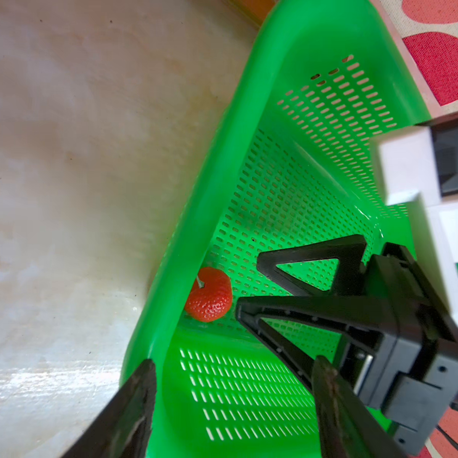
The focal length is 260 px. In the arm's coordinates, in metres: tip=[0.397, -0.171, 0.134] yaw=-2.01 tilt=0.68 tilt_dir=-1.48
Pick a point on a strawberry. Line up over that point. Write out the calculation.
Strawberry: at (208, 304)
Where the gripper would land: (140, 276)
Offset right in the image ≈ 0.040 m
Offset up in the image ≈ -0.020 m
Image right, in the arm's axes = (cos(yaw), sin(yaw)) = (cos(-2.01), sin(-2.01)) = (-0.425, -0.905)
Image up, in the arm's axes = (-sin(yaw), cos(yaw)) = (0.905, -0.425)
Move = offset right * image right + offset up * image up = 0.040 * (-0.425, -0.905) + (-0.020) * (0.905, -0.425) = (-0.035, -0.028) m
Target = tip + move = (0.397, -0.171) + (-0.035, -0.028) = (0.362, -0.199) m
Length of the move = sqrt((-0.035)^2 + (-0.028)^2) = 0.045 m
Lined up before moving (within 0.02 m)? 0.045 >= 0.02, so no
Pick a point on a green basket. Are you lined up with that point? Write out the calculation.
Green basket: at (284, 188)
Where the gripper would land: (140, 276)
Offset right in the image ≈ 0.142 m
Offset up in the image ≈ 0.060 m
Image right, in the arm's axes = (cos(yaw), sin(yaw)) = (cos(-2.01), sin(-2.01)) = (-0.425, -0.905)
Image up, in the arm's axes = (-sin(yaw), cos(yaw)) = (0.905, -0.425)
Move = offset right * image right + offset up * image up = 0.142 * (-0.425, -0.905) + 0.060 * (0.905, -0.425) = (-0.006, -0.154) m
Target = tip + move = (0.397, -0.171) + (-0.006, -0.154) = (0.391, -0.325) m
Length of the move = sqrt((-0.006)^2 + (-0.154)^2) = 0.154 m
Lined up (within 0.02 m)? 0.154 >= 0.02, so no
